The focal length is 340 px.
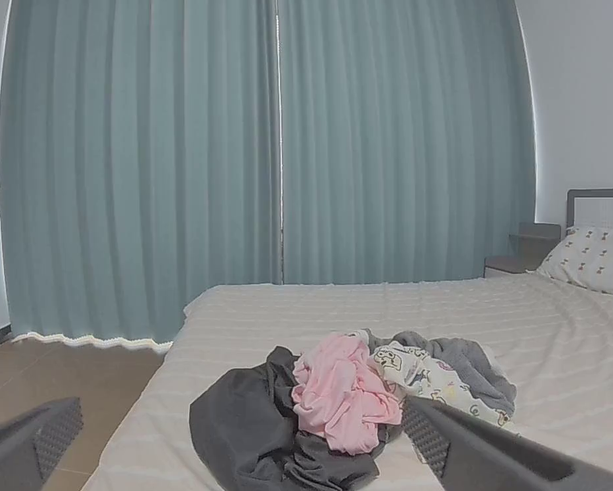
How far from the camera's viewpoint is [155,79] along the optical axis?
1594mm

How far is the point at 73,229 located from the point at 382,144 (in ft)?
5.835

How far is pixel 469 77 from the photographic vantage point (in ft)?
6.252

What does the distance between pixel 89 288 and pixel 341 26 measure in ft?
6.755

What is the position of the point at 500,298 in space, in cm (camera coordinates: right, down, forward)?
(77.8, 21.1, 131.2)

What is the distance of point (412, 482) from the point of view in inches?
16.17

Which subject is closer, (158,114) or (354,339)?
(354,339)

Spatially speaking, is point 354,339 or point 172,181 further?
point 172,181

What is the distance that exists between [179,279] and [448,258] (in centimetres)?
154.2

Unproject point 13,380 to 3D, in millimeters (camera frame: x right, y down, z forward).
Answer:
(-1337, 666, 1183)

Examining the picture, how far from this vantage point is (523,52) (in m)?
1.956

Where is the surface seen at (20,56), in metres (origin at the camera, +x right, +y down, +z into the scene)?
(-1.638, -1.129, 1.403)

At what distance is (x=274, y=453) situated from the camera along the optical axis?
40.4 centimetres

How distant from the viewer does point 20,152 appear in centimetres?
148.6

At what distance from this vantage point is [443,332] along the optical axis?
3.191 ft

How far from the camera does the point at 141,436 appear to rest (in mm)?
470

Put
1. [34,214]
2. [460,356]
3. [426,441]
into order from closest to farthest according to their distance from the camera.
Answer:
1. [426,441]
2. [460,356]
3. [34,214]

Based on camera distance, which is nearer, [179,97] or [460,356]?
[460,356]

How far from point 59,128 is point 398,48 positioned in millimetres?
1990

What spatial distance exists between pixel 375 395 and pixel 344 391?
0.064 m

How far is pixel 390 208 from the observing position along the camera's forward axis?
1.901 meters

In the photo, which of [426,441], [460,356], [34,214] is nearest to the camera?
[426,441]

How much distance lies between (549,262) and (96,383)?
225.4cm
